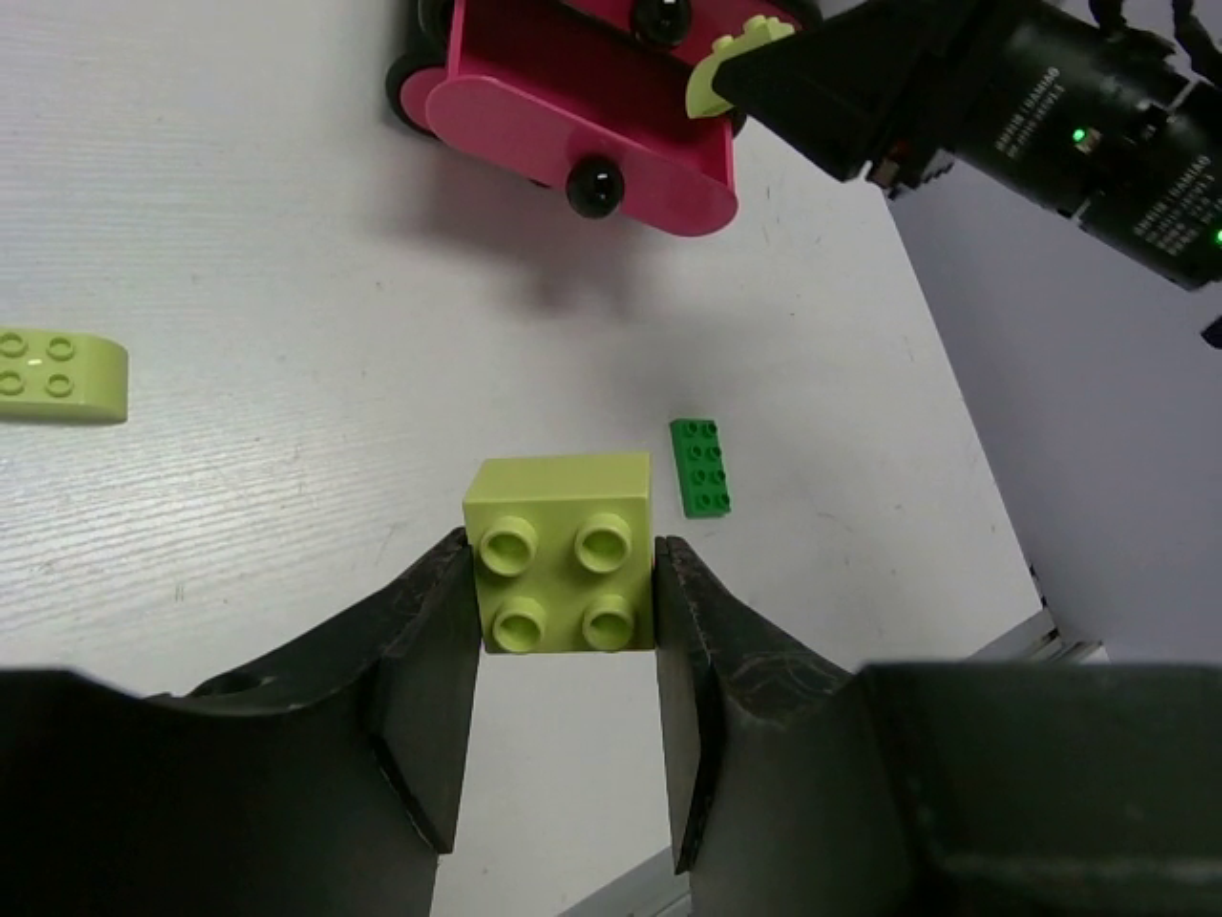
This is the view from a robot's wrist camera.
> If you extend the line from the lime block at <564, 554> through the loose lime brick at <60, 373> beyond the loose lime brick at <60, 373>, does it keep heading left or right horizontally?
Left.
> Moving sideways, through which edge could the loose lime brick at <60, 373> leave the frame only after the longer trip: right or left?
Right.
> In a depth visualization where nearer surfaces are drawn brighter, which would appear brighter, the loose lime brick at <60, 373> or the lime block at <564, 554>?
The lime block.
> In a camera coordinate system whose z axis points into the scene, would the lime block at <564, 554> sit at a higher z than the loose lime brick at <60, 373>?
No.
